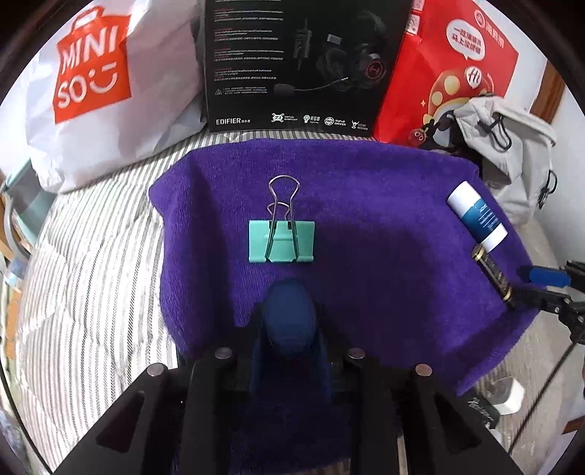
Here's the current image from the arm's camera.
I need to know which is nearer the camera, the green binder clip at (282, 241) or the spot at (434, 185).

the green binder clip at (282, 241)

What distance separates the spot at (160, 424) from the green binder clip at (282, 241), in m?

0.117 m

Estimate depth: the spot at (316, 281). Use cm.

14.1 cm

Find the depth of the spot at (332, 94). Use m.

0.206 m

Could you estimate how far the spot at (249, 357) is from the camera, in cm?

7.6 cm

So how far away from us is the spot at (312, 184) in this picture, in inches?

7.2 in

